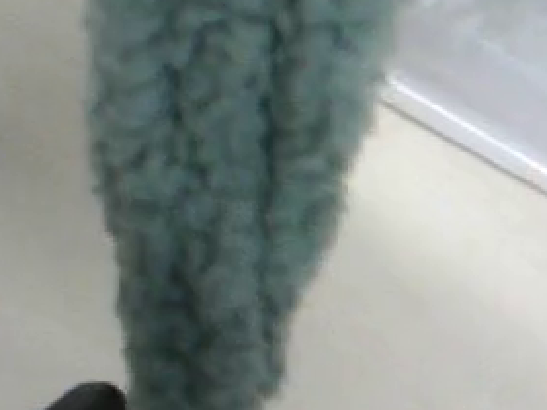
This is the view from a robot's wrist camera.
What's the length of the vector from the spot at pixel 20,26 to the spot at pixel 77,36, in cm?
roughly 1.0 centimetres

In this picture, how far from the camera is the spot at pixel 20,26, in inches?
I'd say 7.2 inches.

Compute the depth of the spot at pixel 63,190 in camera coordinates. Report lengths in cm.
Depth: 19.2 centimetres.

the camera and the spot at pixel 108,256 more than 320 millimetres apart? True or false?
False.

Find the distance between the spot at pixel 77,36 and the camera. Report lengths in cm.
Estimated at 18.5 centimetres.

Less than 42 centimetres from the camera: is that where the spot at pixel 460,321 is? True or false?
True.

